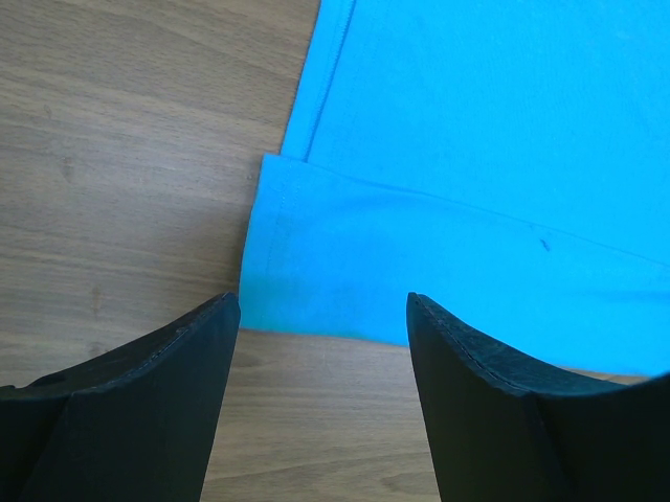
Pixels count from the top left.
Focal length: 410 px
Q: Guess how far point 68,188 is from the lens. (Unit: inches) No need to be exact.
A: Roughly 7 inches.
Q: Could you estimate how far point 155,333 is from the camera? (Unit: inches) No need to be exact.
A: 4 inches.
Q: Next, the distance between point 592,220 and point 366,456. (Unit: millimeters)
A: Roughly 212 millimeters.
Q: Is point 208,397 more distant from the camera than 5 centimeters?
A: yep
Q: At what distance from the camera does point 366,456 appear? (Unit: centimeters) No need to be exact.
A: The camera is 24 centimeters from point 366,456.
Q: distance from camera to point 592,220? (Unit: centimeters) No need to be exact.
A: Its depth is about 27 centimeters.
